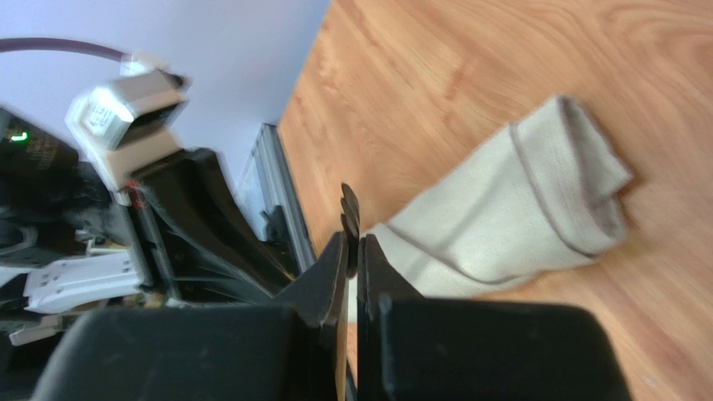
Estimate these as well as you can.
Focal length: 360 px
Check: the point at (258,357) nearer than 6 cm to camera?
Yes
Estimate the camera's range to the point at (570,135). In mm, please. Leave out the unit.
198
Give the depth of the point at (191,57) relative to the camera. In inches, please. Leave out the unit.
24
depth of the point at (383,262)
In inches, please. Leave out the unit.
4
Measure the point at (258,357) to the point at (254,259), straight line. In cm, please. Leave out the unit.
24
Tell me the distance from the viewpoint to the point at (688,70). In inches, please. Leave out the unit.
7
